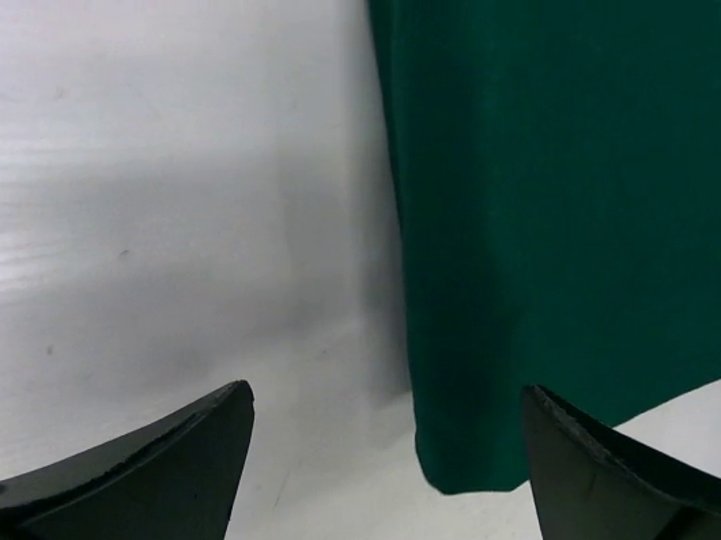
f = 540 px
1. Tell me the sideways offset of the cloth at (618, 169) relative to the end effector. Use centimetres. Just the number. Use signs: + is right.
+8.7
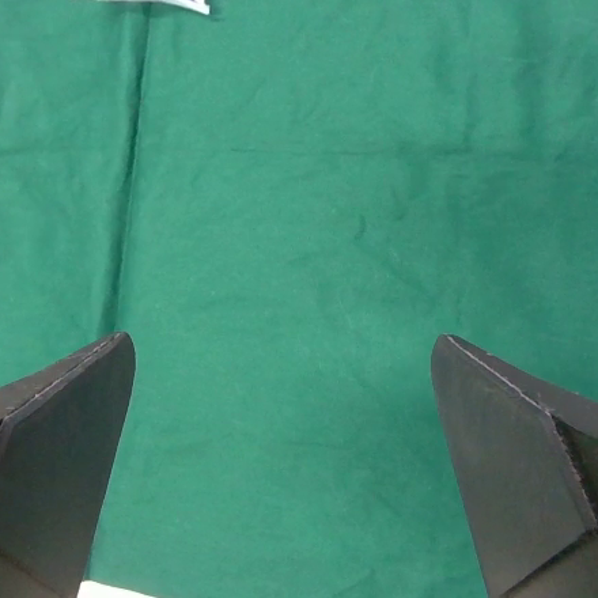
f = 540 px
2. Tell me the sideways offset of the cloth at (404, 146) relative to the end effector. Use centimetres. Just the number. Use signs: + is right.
+7.7
